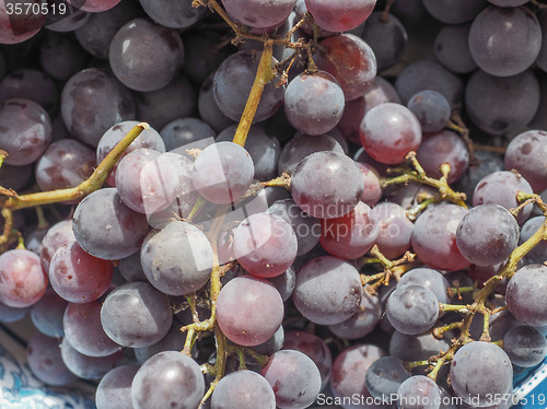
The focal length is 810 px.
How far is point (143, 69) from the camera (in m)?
0.221
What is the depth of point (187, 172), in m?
0.198
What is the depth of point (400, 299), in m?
0.203
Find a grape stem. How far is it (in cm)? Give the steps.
Position in the image: (256, 93)
Edge pixels: (239, 143), (272, 42)
Apparent size = sqrt((272 - 239)^2 + (143 - 42)^2) = 106 px
Real size ≈ 2.7 cm
Distance = focal length * real size / apparent size = 810 * 2.7 / 106 = 20.6 cm
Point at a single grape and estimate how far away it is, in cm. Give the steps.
Position in the image: (177, 258)
Edge pixels: (162, 229), (194, 291)
Apparent size = sqrt((194 - 162)^2 + (291 - 229)^2) = 70 px
Real size ≈ 1.7 cm
Distance = focal length * real size / apparent size = 810 * 1.7 / 70 = 19.7 cm
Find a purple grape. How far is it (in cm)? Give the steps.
Position in the image: (108, 225)
Edge pixels: (78, 206), (139, 246)
Apparent size = sqrt((139 - 78)^2 + (246 - 206)^2) = 73 px
Real size ≈ 1.8 cm
Distance = focal length * real size / apparent size = 810 * 1.8 / 73 = 20.0 cm
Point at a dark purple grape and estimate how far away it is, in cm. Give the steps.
Position in the image: (94, 104)
Edge pixels: (68, 129), (118, 81)
Apparent size = sqrt((118 - 68)^2 + (129 - 81)^2) = 69 px
Real size ≈ 1.9 cm
Distance = focal length * real size / apparent size = 810 * 1.9 / 69 = 22.3 cm
